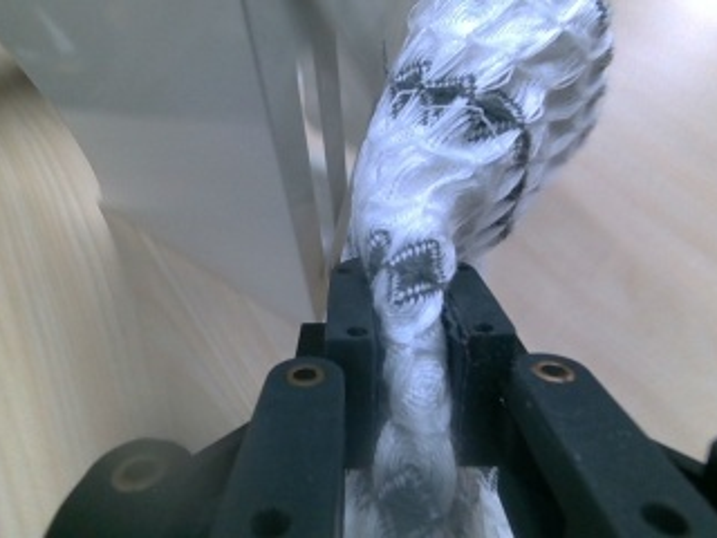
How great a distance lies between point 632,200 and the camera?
22.9 cm

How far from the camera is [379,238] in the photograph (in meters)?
0.084

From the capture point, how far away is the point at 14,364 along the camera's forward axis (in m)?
0.193

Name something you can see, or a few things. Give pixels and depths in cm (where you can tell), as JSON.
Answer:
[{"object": "cloth", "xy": [476, 144], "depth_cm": 8.5}, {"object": "white bookend", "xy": [160, 144]}]

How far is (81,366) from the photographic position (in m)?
0.191

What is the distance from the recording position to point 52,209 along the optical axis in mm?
240

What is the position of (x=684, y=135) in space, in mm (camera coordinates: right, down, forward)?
(170, -70, 253)

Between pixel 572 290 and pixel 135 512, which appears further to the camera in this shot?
pixel 572 290

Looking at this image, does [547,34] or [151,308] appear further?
[151,308]

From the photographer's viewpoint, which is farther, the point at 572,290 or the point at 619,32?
the point at 619,32

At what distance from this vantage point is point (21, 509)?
162mm

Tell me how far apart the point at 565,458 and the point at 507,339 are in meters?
0.022

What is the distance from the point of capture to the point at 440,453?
7.4 cm

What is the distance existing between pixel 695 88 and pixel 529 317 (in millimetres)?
190

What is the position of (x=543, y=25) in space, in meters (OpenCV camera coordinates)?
(0.032, -0.043, 0.085)

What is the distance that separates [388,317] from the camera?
82 mm

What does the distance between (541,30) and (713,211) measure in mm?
192

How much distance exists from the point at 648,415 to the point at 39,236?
0.887ft
